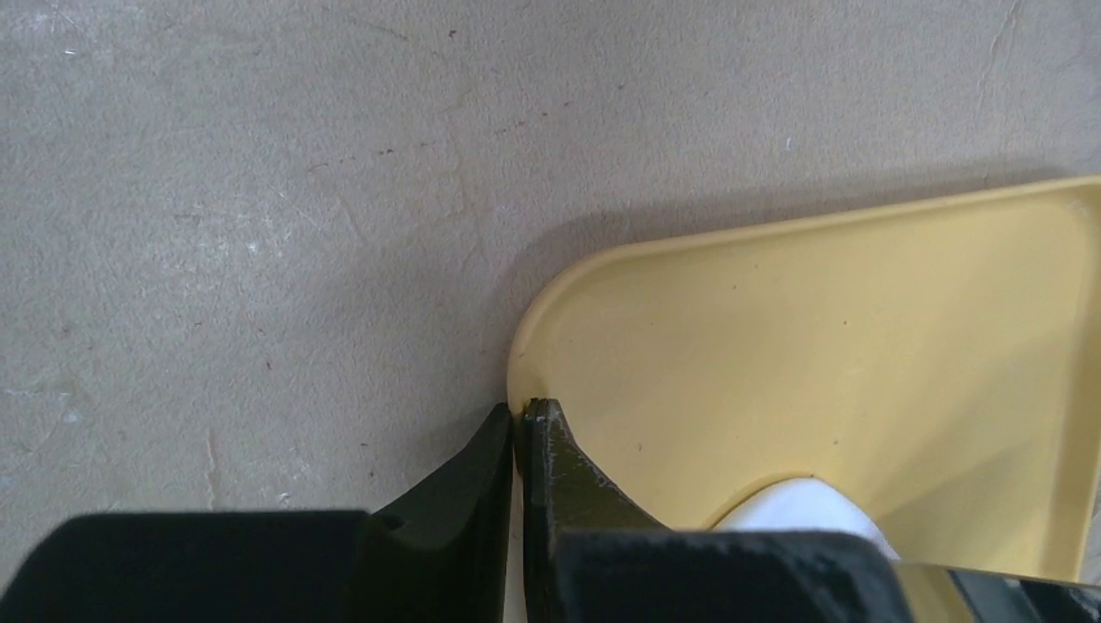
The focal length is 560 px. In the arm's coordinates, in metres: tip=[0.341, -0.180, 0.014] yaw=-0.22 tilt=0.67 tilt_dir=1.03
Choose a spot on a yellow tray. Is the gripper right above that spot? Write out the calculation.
Yellow tray: at (858, 349)
Going straight down, the gripper lands at: (526, 402)
Offset right in the picture ≈ 0.110 m
Offset up in the picture ≈ 0.008 m
Picture right, in the arm's axes = (cos(yaw), sin(yaw)) = (cos(-0.22), sin(-0.22)) = (0.976, -0.218)
Picture up, in the arm's axes = (-sin(yaw), cos(yaw)) = (0.218, 0.976)
Move = offset right × picture right + offset up × picture up = 0.110 × (0.976, -0.218) + 0.008 × (0.218, 0.976) = (0.109, -0.016) m
Goal = tip + move = (0.341, -0.180) + (0.109, -0.016) = (0.450, -0.196) m
Length of the move = √(0.109² + (-0.016)²) = 0.110 m
Lined up (within 0.02 m)? 0.110 ≥ 0.02, so no
